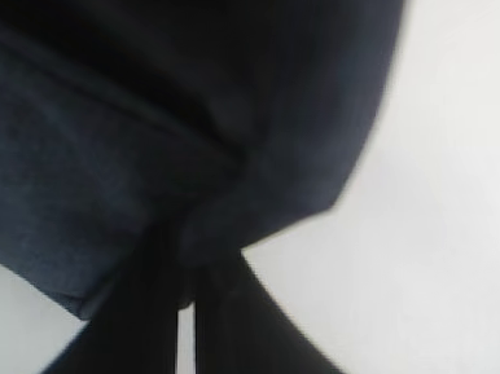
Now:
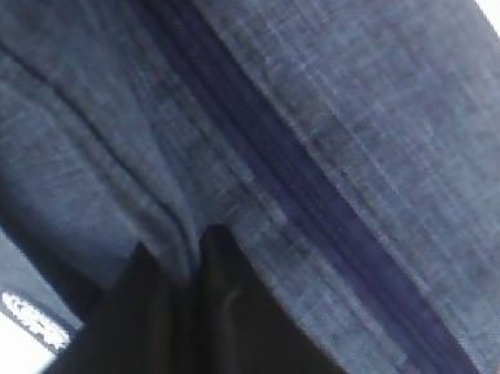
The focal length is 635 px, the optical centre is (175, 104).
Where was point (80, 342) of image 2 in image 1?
on the gripper
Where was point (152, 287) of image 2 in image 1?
on the gripper
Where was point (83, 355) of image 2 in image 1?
on the gripper
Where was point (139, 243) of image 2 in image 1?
on the gripper
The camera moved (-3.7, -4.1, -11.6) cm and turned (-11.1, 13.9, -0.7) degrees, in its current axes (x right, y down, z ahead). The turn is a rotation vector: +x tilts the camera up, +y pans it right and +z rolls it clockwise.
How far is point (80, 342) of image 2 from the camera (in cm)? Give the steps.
Match in image 1: it moves with the camera, so can't triangulate
Depth by eye ≈ 8.0 cm
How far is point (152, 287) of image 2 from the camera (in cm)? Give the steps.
Match in image 1: it moves with the camera, so can't triangulate
Depth by eye ≈ 9.2 cm
